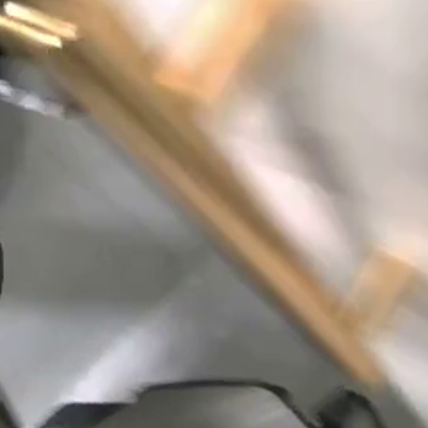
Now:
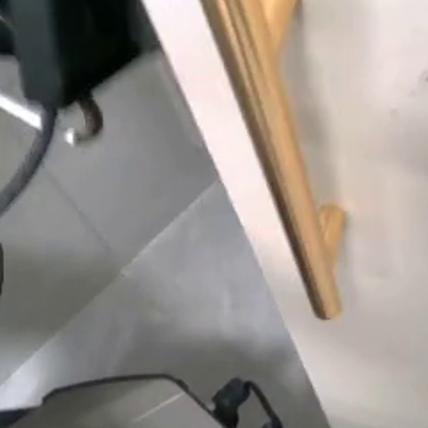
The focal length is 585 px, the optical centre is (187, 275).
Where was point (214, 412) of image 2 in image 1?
[314, 426]
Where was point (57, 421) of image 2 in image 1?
[151, 423]
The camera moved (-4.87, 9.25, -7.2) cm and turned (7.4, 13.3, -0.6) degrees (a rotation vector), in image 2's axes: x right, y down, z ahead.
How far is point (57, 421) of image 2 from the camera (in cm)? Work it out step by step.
Match in image 1: (151, 423)
Lens distortion: small
With the camera's turn undone = (151, 423) rotated by (-7.4, -13.3, 0.6) degrees = (3, 514)
Parallax in y = 514 - 421 = 93 px
Pixels from centre = 514 - 275 = 239 px
Depth = (focal length × move down - pixels from centre × move ahead) / parallax = (585 × 9.25 - 239 × (-7.2)) / 93 = (5411.25 - (-1720.8)) / 93 = 7132.05 / 93 = 76.7 cm
